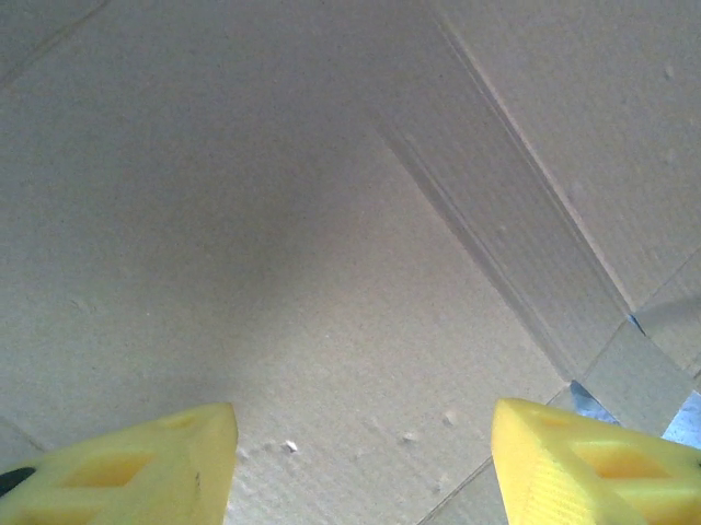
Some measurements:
(1) Tell me how far into the scene the spot at pixel (30, 289) sits, measured from the camera.
Solution: ~11.9cm
(2) Compute the depth of the spot at pixel (260, 224) in camera coordinates.
Solution: ~13.3cm
(3) How far does the camera sit from the spot at pixel (62, 408)?
Solution: ~12.6cm
(4) How much depth separates the spot at pixel (395, 382) from the spot at pixel (615, 365)?
Solution: ~2.3cm
(5) Does the gap between the lens and the spot at pixel (204, 296) exceed 30cm? (yes/no)
Solution: no
